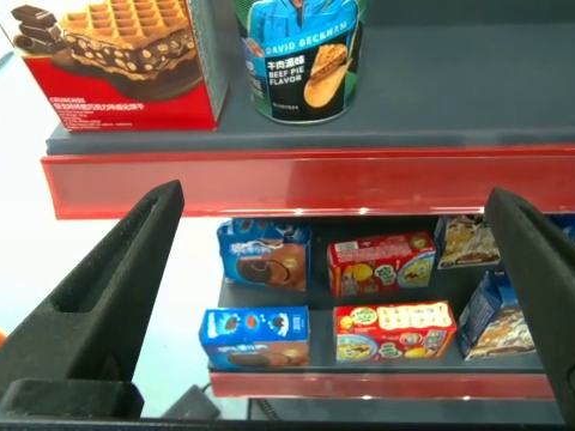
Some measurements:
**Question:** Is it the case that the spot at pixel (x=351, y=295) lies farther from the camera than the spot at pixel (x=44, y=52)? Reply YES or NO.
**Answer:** YES

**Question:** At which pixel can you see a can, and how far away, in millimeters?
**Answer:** (x=302, y=54), 197 mm

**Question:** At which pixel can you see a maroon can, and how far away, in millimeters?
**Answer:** not found

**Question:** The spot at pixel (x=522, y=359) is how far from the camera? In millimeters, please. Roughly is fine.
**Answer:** 491 mm

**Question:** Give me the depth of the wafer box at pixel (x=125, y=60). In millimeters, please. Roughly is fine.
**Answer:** 200 mm

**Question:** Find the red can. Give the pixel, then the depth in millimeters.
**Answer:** not visible

